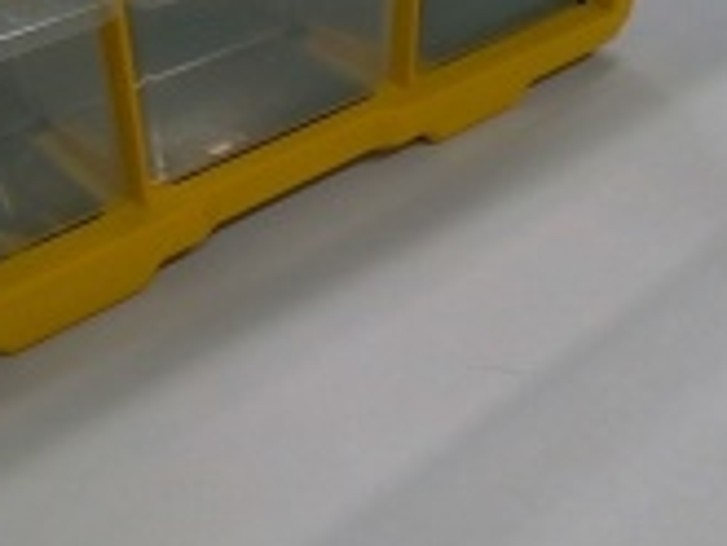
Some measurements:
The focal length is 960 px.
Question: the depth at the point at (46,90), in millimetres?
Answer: 270 millimetres

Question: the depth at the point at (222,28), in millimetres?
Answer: 306 millimetres

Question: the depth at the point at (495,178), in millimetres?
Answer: 376 millimetres

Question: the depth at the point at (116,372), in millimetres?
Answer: 285 millimetres

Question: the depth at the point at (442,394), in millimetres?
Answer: 284 millimetres

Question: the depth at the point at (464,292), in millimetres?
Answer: 322 millimetres

